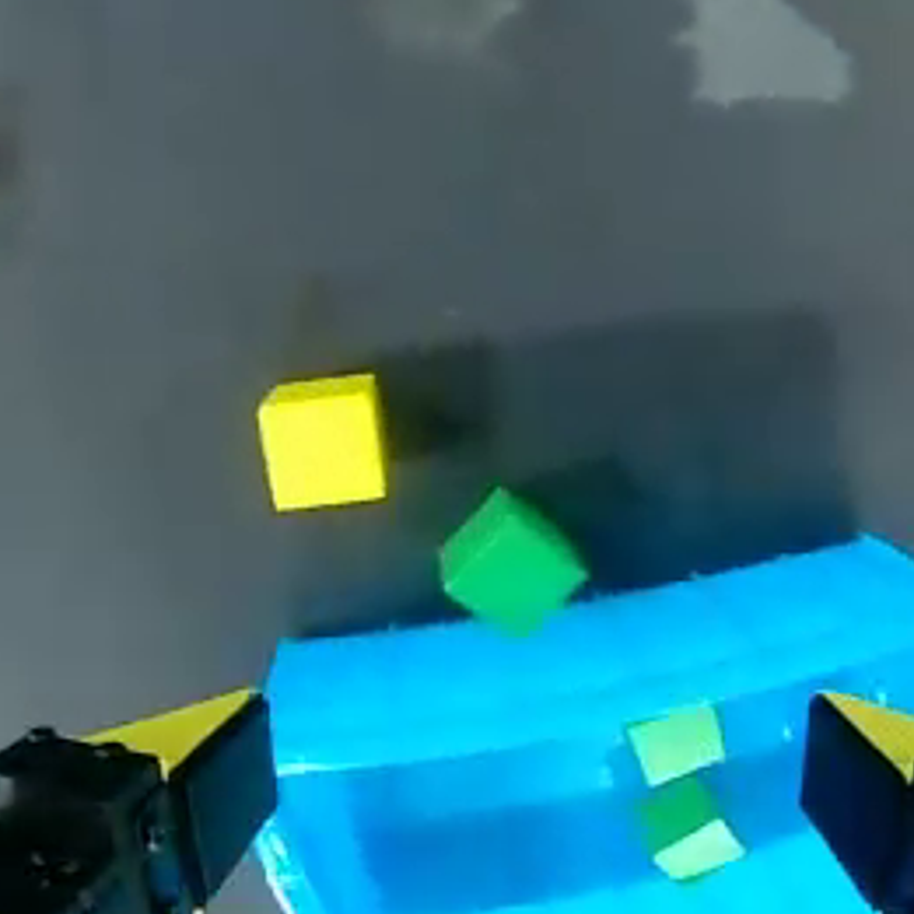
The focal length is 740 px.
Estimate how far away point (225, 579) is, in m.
0.218
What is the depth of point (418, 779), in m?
0.244
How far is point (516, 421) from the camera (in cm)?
22.1
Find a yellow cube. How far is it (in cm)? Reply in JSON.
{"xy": [320, 425], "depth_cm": 18.1}
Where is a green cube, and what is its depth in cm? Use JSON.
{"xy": [509, 565], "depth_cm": 20.1}
